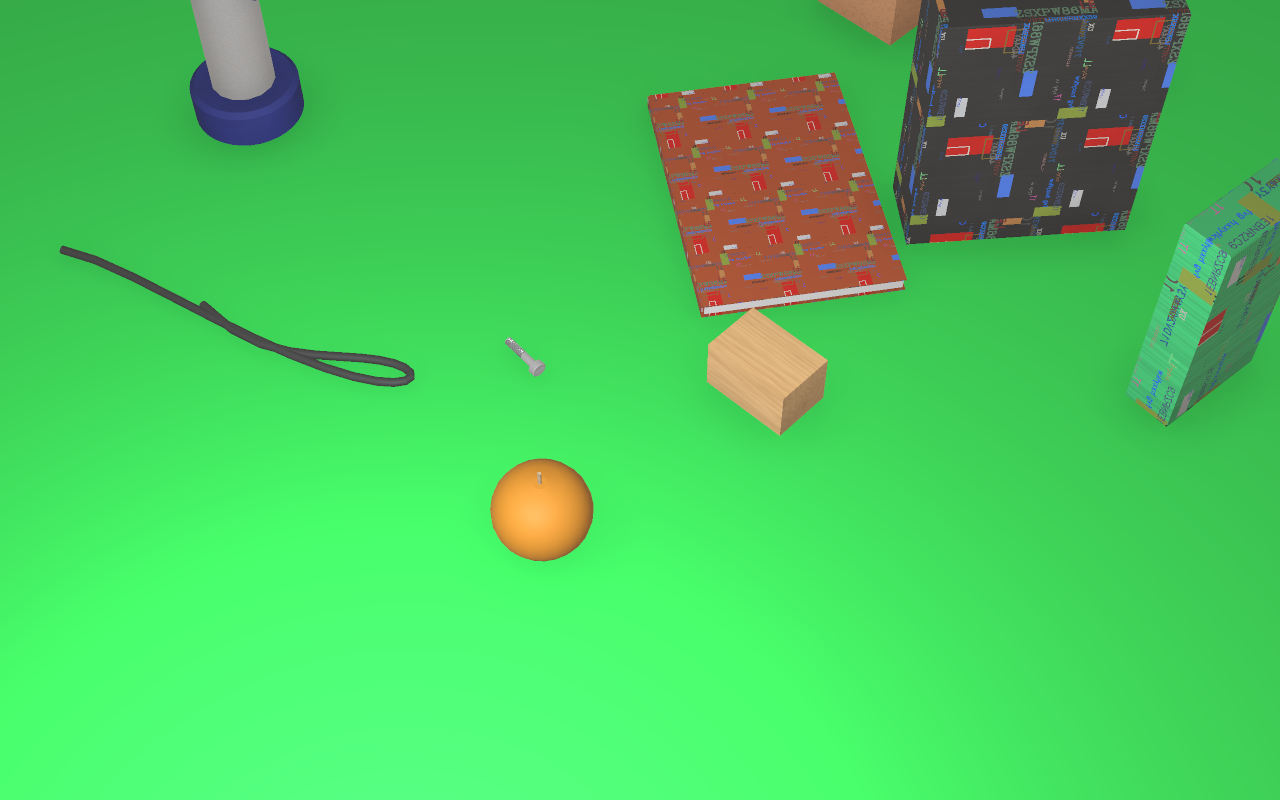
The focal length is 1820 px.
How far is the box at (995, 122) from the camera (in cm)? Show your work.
Real span ≈ 17.5 cm
Opposite edges: (903, 122), (1157, 122)
Span in the image = 1157 − 903 = 254 px
Distance from the camera = focal length × real span ÷ span in the image = 1820 × 17.5 ÷ 254 = 125.4 cm
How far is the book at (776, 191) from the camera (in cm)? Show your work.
Real span ≈ 15.4 cm
Opposite edges: (676, 217), (868, 169)
Span in the image = √((868 − 676)² + (217 − 169)²) = 198 px
Distance from the camera = focal length × real span ÷ span in the image = 1820 × 15.4 ÷ 198 = 141.6 cm
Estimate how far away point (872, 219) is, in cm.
134.9
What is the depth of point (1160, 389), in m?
1.230
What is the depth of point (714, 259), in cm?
132.6
